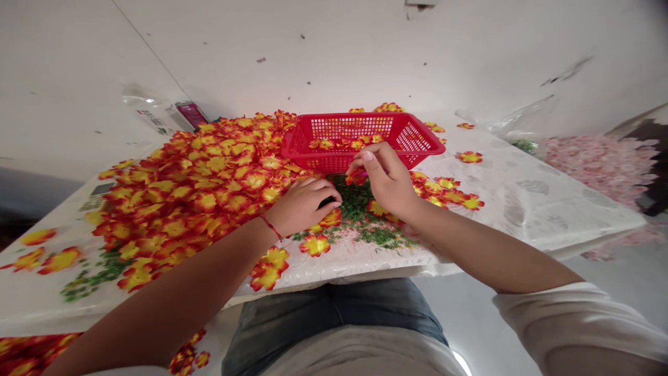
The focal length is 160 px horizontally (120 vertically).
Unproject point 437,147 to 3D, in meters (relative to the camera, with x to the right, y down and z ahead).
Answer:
(0.220, -0.110, 0.341)

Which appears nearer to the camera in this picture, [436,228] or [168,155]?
[436,228]

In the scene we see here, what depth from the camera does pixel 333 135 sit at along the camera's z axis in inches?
22.72

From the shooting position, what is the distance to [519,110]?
0.777 metres

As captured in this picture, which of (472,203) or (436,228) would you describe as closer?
(436,228)

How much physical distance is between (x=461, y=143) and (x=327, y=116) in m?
0.431

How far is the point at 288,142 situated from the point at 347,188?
19.2 centimetres

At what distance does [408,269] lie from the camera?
425mm

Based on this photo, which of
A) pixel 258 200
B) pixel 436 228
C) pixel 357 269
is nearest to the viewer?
pixel 436 228

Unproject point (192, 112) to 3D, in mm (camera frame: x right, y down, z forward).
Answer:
(-459, -327, 541)

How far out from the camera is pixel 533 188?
0.387 metres

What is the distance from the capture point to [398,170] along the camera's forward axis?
0.226 m

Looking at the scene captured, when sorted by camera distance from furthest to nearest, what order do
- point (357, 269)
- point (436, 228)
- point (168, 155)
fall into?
point (168, 155), point (357, 269), point (436, 228)

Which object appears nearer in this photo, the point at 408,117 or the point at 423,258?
the point at 423,258

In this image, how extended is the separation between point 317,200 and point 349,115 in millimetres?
383

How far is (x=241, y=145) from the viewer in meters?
0.375

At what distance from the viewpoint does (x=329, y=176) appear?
407 millimetres

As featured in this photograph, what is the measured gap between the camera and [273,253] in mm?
278

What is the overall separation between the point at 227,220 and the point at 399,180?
296mm

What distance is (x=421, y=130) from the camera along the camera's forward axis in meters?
0.396

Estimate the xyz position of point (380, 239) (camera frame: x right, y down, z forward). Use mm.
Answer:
(88, 124, 293)

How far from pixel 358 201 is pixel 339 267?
15.9cm

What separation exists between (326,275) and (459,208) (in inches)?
12.38
